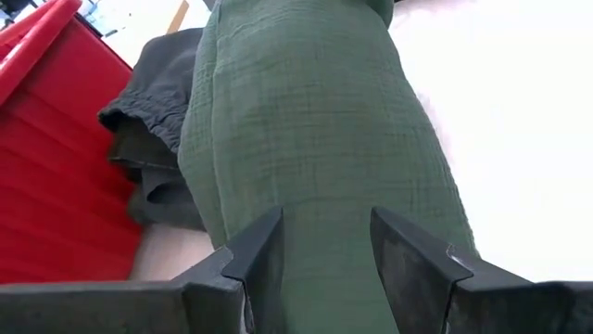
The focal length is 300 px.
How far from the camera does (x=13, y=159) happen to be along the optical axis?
263 mm

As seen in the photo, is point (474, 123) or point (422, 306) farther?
point (474, 123)

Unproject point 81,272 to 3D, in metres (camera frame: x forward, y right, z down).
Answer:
(0.301, -0.221, 0.105)

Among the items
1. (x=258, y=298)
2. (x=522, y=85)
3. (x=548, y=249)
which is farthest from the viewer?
(x=522, y=85)

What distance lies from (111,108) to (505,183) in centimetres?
36.6

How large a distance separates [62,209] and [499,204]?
40.6 centimetres

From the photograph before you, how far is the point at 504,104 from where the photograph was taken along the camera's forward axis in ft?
0.983

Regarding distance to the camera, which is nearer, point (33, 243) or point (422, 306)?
point (422, 306)

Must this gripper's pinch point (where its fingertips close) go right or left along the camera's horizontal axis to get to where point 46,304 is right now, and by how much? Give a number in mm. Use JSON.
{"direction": "left", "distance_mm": 40}

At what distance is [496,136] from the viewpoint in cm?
28.4

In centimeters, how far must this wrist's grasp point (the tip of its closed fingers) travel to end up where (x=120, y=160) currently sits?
25.7

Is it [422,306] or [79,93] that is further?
[79,93]

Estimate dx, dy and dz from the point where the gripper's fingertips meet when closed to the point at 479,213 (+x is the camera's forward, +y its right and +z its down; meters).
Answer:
(0.144, 0.144, 0.019)

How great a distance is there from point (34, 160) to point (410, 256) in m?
0.344

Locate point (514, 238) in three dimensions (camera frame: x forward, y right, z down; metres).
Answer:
(0.233, 0.169, 0.055)

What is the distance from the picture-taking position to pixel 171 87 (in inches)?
11.73

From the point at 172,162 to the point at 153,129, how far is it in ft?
0.155

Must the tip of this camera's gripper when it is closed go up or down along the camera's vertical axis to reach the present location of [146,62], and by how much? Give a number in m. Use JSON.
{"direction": "up", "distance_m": 0.134}

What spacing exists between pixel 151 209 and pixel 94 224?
6.1 cm

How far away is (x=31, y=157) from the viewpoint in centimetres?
27.6

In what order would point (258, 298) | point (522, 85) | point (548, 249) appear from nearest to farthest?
point (258, 298), point (548, 249), point (522, 85)

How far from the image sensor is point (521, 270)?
220 mm

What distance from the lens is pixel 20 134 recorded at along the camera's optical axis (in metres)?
0.271

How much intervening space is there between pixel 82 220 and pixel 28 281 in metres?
0.068

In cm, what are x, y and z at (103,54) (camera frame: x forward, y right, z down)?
(36.2, -23.9, -14.0)

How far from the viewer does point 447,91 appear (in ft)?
1.112

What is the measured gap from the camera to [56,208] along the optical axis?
0.946ft
